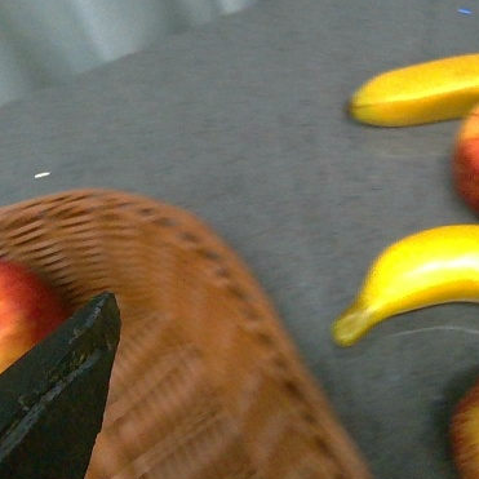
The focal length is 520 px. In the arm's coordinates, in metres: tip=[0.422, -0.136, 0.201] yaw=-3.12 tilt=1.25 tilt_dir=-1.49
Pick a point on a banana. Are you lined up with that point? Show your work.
Banana: pixel (435, 91)
Spot straight below the gripper: (352, 451)
Gap right in the image: about 0.074 m
Gap up in the image: about 0.224 m
Image right, in the arm's axes = (cos(yaw), sin(yaw)) = (cos(-3.12), sin(-3.12)) = (-1.000, -0.022)
Image up, in the arm's axes = (-sin(yaw), cos(yaw)) = (0.022, -1.000)
Move = gap right * image right + gap up * image up = 0.074 * (-1.000, -0.022) + 0.224 * (0.022, -1.000) = (-0.069, -0.226) m
New position = tip + move = (0.422, -0.136) + (-0.069, -0.226) = (0.353, -0.362) m
Distance to move = sqrt((-0.069)^2 + (-0.226)^2) = 0.236 m
Lined up (within 0.02 m)? 0.236 >= 0.02, so no
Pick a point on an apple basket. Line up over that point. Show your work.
Apple basket: pixel (217, 409)
Spot straight below the gripper: (352, 451)
Gap right in the image: about -0.064 m
Gap up in the image: about 0.034 m
Image right, in the arm's axes = (cos(yaw), sin(yaw)) = (cos(-3.12), sin(-3.12)) = (-1.000, -0.022)
Image up, in the arm's axes = (-sin(yaw), cos(yaw)) = (0.022, -1.000)
Move = gap right * image right + gap up * image up = -0.064 * (-1.000, -0.022) + 0.034 * (0.022, -1.000) = (0.065, -0.033) m
New position = tip + move = (0.422, -0.136) + (0.065, -0.033) = (0.487, -0.169) m
Distance to move = sqrt(0.065^2 + (-0.033)^2) = 0.073 m
Lined up before moving (within 0.02 m)? 0.073 >= 0.02, so no
